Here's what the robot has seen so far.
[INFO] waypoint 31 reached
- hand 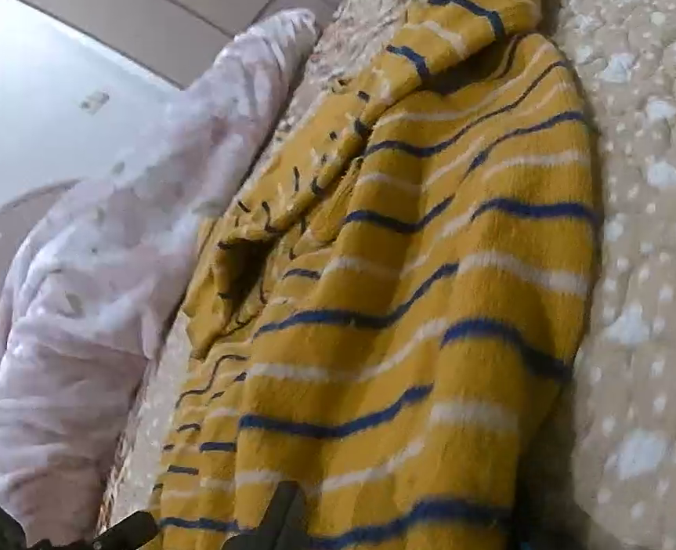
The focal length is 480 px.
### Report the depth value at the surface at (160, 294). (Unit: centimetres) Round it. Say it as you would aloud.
Sixty-eight centimetres

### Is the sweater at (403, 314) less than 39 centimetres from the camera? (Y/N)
Y

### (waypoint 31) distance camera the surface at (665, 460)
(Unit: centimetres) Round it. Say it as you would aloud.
Eight centimetres

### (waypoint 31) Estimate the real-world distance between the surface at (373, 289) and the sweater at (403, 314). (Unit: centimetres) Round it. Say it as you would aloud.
Two centimetres

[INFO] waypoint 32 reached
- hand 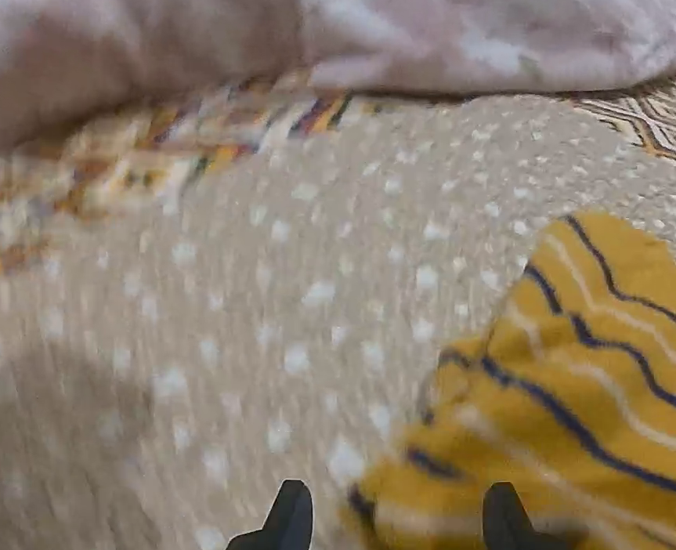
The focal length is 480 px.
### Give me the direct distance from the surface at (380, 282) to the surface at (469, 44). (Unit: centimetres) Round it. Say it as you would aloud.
Thirty-four centimetres

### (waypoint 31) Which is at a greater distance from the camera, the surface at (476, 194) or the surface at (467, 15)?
The surface at (467, 15)

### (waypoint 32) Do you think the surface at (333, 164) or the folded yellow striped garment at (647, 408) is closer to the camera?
The folded yellow striped garment at (647, 408)

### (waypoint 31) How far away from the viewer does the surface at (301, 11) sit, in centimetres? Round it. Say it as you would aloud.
One hundred thirty-eight centimetres

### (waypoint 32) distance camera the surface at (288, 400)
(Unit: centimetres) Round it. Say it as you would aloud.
Twenty-two centimetres

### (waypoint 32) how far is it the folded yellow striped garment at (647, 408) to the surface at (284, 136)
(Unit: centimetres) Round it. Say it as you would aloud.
Thirty-five centimetres

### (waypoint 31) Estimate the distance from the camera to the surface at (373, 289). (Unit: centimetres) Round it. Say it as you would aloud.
Seventeen centimetres

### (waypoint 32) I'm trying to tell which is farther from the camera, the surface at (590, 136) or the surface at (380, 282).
The surface at (590, 136)

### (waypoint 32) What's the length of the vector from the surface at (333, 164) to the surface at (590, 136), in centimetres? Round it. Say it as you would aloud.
Twenty-nine centimetres

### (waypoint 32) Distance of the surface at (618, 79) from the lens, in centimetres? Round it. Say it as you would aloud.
Fifty-seven centimetres

